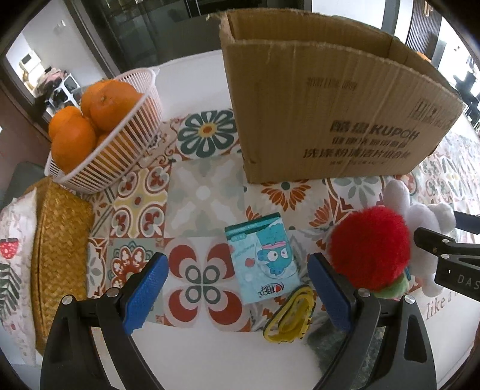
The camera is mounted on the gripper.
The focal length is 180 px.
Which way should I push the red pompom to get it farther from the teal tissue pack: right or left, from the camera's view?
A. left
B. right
B.
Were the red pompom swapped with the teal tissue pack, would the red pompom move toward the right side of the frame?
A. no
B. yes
A.
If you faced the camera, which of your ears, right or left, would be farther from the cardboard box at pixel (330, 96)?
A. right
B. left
A.
